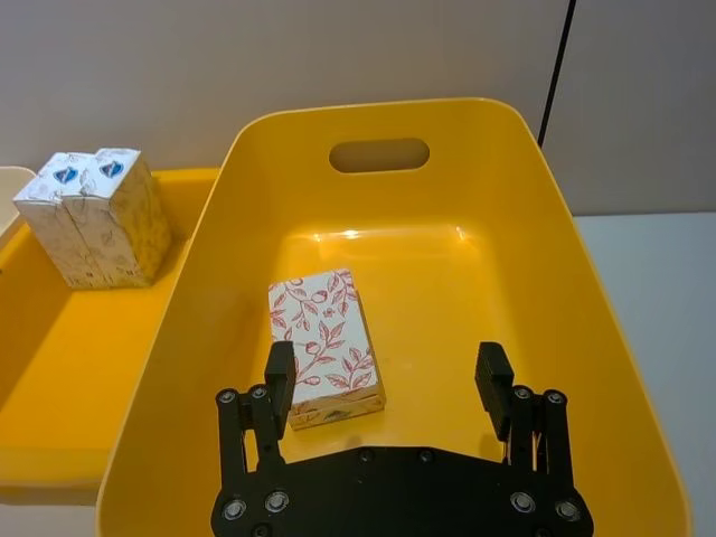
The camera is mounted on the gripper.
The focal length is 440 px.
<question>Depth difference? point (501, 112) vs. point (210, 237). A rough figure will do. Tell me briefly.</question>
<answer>Around 5 cm, I think.</answer>
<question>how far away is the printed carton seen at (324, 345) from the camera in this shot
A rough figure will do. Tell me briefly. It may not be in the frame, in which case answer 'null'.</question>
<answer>Around 28 cm.</answer>
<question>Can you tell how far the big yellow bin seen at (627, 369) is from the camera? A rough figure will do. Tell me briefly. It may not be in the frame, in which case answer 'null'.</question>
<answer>Close to 18 cm.</answer>
